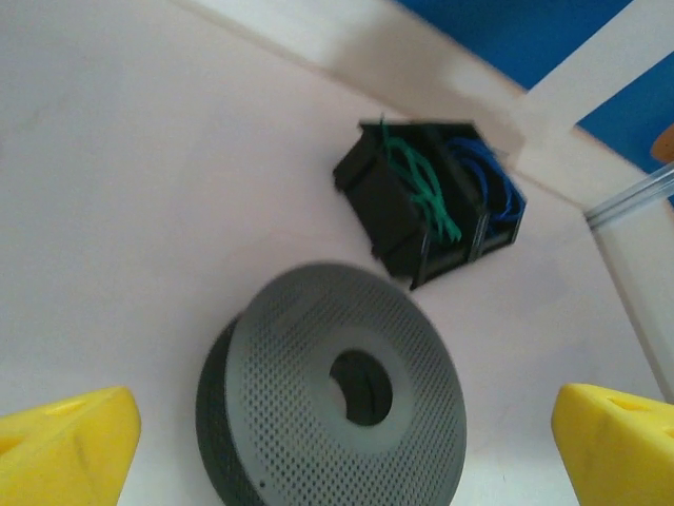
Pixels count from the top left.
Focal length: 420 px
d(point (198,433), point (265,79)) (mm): 410
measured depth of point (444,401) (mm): 325
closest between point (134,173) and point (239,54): point (134,173)
